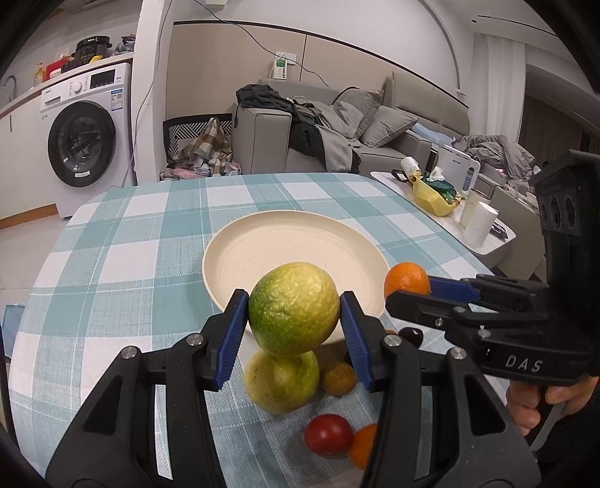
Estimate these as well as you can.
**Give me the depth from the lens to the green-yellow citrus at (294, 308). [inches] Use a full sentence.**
The z-distance from the camera to the green-yellow citrus at (294, 308) is 3.9 in.

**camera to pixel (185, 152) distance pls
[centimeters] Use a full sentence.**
Pixel (185, 152) sits 145.4 cm from the camera.

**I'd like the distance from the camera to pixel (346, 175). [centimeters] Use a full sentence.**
Pixel (346, 175) is at a depth of 55.3 cm.

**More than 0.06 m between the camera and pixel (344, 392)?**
yep

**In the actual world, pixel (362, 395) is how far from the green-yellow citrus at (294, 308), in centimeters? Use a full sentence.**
The distance of pixel (362, 395) from the green-yellow citrus at (294, 308) is about 11.8 cm.

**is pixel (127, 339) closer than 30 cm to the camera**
yep

